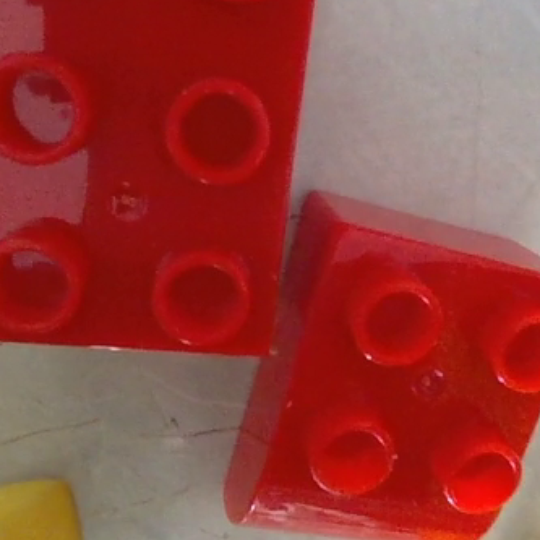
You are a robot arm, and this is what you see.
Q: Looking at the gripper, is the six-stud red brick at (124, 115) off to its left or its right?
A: I'm going with left.
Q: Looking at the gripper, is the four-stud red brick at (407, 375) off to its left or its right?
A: I'm going with right.
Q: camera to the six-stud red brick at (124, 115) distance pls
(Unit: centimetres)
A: Approximately 5.9 centimeters.
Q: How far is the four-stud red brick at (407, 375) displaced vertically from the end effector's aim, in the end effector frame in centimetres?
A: That's 3.1 centimeters up, gripper frame.
